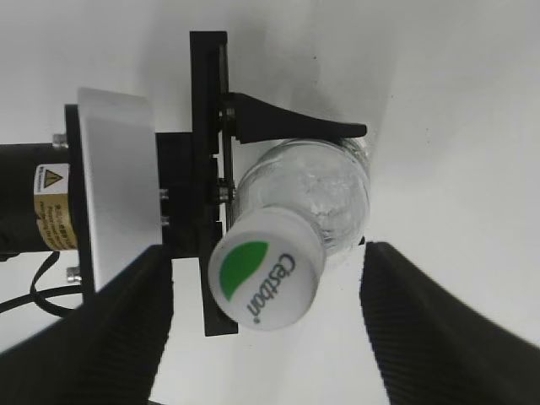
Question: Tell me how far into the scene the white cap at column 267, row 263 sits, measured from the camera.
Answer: 11.8 cm

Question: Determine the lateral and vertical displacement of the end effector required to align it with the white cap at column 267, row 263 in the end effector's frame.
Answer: left: 0.0 cm, up: 0.5 cm

